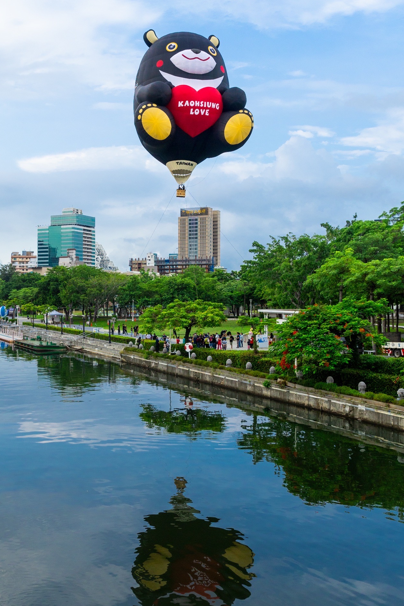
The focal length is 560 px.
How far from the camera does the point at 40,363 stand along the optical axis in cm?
5848

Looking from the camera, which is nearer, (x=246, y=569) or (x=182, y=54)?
(x=246, y=569)

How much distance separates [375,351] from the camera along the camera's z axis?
38.7m

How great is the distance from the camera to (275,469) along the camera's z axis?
23.9 m

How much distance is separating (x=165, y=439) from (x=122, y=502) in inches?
358

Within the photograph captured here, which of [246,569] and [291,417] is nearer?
[246,569]

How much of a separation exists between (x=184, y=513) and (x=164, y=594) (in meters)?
5.15

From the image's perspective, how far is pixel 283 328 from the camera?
35931 millimetres

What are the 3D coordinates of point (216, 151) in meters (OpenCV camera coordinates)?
(1.12, -12.31, 46.38)

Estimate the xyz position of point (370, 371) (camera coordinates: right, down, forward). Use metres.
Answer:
(9.92, 4.05, 33.31)

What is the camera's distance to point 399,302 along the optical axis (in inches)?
2191

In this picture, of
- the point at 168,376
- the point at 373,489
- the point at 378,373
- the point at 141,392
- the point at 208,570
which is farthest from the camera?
the point at 168,376

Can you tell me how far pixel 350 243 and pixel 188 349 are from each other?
19.3 metres

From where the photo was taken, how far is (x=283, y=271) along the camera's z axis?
63.8 metres

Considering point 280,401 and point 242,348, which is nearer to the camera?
point 280,401

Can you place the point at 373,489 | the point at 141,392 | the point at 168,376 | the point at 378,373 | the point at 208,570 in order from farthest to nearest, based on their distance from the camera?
the point at 168,376 > the point at 141,392 > the point at 378,373 > the point at 373,489 > the point at 208,570

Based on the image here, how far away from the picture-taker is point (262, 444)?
27633 mm

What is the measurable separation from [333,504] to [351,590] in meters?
6.44

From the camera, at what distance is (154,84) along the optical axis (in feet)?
138

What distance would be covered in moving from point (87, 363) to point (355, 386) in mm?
33181

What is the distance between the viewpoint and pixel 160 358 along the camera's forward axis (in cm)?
5199

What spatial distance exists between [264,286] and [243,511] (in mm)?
59277

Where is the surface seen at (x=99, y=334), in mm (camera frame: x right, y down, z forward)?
(-13795, 4278, 74867)
